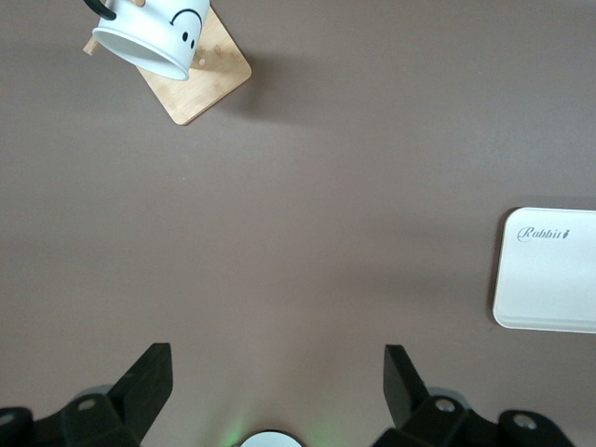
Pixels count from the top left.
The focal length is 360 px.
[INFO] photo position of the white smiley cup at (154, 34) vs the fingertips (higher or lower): Higher.
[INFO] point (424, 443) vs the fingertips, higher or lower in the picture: Lower.
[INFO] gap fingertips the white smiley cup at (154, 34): 32.5 centimeters.
